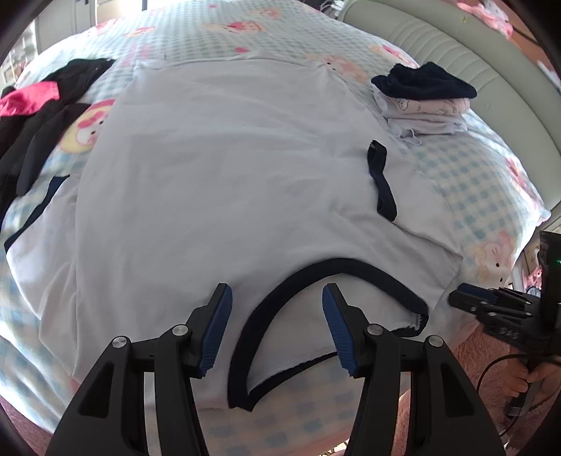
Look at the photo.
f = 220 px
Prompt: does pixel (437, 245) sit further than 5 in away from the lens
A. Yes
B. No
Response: A

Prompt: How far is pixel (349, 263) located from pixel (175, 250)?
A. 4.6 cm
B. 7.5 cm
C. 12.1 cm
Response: C

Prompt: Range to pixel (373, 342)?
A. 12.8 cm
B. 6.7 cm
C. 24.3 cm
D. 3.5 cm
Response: B

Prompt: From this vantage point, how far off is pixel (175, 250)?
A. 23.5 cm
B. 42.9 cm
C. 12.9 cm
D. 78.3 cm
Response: C

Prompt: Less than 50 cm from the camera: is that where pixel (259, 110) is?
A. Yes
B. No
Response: A

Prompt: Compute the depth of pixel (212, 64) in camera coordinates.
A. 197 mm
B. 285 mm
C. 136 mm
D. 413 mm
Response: B

